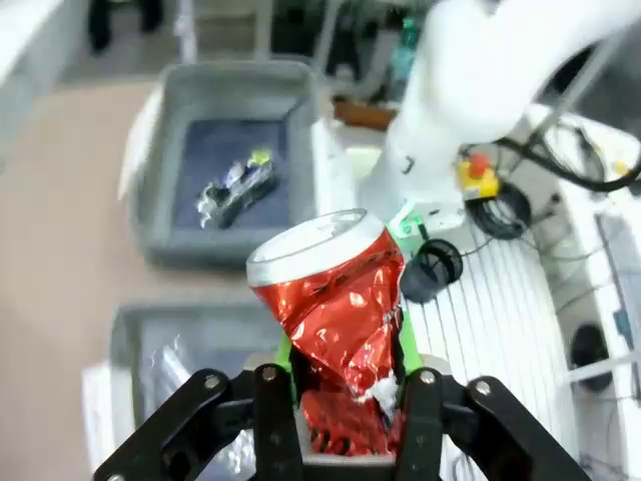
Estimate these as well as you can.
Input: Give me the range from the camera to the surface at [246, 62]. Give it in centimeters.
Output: It's roughly 49.4 cm from the lens.
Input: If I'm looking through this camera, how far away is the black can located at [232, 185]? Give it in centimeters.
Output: Somewhere near 46.2 cm.
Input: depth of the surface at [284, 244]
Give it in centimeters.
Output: It's about 12.3 cm away.
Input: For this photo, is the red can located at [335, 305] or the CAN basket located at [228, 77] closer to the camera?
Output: The red can is closer to the camera.
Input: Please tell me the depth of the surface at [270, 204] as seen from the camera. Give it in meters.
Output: Roughly 0.500 m.
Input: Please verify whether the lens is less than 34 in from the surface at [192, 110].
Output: yes
